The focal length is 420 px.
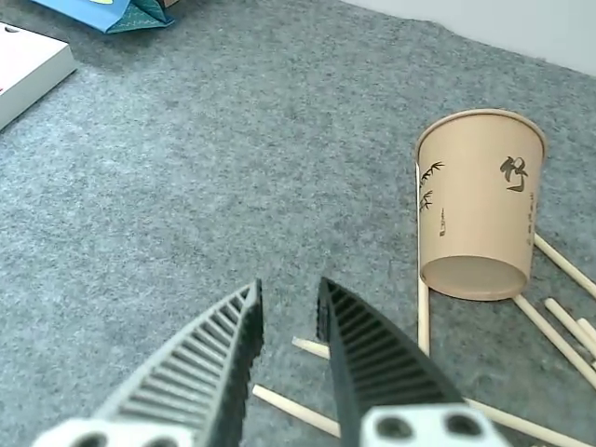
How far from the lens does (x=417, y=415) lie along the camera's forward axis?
0.253 ft

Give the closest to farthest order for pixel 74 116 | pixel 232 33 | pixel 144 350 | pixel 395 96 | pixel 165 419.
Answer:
pixel 165 419, pixel 144 350, pixel 74 116, pixel 395 96, pixel 232 33

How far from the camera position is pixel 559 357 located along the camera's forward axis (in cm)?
22.5

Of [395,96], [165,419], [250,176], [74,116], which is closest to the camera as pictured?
[165,419]

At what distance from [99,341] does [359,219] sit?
0.542 ft

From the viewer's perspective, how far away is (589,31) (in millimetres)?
369

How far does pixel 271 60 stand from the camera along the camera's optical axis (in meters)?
0.37

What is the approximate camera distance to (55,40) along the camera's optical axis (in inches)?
13.09

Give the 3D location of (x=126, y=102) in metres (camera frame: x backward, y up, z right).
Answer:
(-0.326, 0.093, -0.131)

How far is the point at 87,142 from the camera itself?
29.8 cm

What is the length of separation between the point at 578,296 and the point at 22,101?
1.291 ft

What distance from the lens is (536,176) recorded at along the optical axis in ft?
0.74

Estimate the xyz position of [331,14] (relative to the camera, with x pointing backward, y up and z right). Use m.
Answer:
(-0.425, 0.211, 0.036)

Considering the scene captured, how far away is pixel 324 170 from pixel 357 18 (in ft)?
0.71

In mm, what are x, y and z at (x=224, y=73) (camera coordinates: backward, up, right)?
(-356, 127, -60)

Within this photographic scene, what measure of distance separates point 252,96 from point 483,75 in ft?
0.68

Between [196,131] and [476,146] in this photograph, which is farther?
[196,131]

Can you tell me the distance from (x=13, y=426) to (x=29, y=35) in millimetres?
293

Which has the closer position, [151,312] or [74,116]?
[151,312]

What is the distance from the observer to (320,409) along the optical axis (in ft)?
0.67

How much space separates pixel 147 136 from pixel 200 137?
0.04 m

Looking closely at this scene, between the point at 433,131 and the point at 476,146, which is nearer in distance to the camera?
the point at 476,146

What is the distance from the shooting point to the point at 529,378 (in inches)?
8.57
